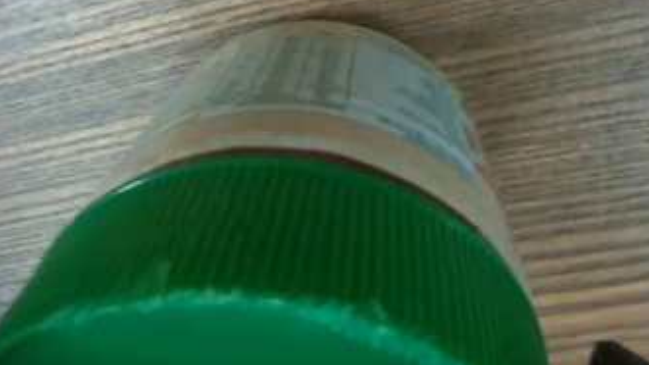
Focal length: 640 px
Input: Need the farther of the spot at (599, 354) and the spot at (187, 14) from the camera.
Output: The spot at (187, 14).
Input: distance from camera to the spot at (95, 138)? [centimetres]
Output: 14.1 centimetres.
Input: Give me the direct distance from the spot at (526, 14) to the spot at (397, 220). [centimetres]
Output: 7.2 centimetres.
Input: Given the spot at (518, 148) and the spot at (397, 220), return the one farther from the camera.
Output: The spot at (518, 148).
